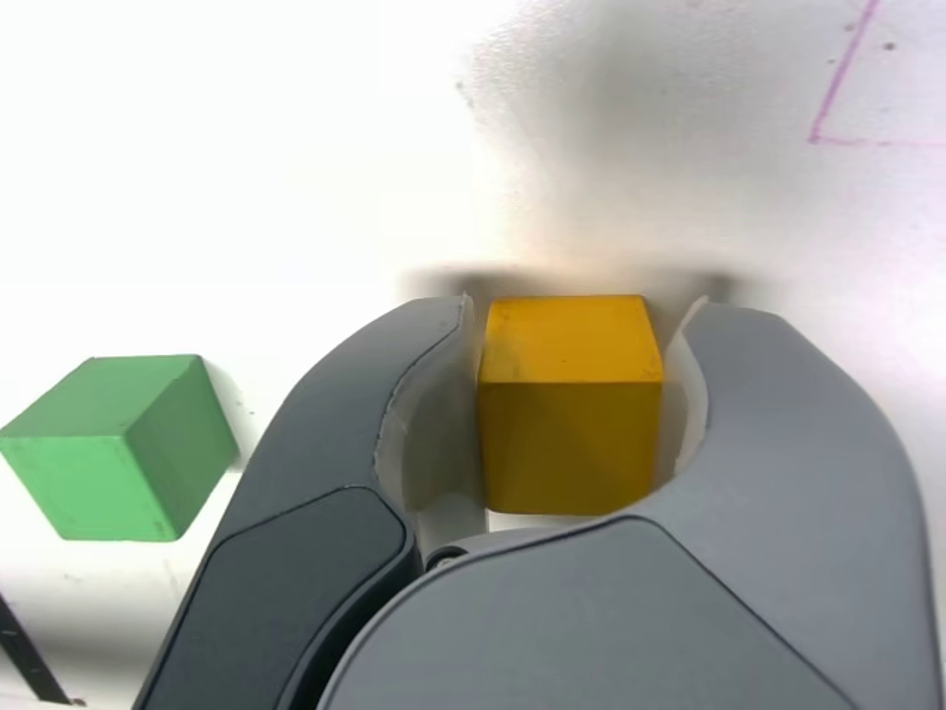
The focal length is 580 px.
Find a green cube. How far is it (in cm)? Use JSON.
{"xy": [118, 444], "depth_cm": 14.8}
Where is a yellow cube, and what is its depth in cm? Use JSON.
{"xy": [569, 403], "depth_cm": 11.7}
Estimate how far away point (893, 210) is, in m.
0.13
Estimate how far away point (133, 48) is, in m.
0.13
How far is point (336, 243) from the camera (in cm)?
15.2
